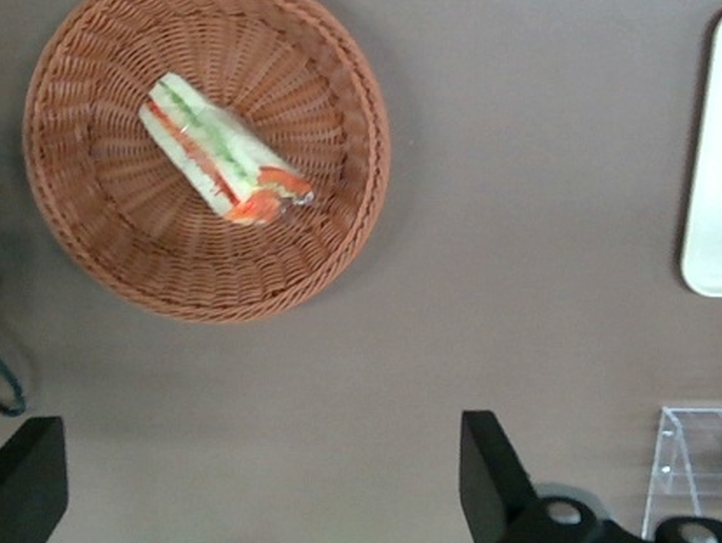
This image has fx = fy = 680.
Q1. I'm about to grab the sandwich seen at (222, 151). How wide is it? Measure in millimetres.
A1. approx. 58 millimetres

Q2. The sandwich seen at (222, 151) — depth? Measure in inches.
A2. approx. 19.3 inches

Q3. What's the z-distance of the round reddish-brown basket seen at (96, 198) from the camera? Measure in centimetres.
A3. approx. 58.2 centimetres

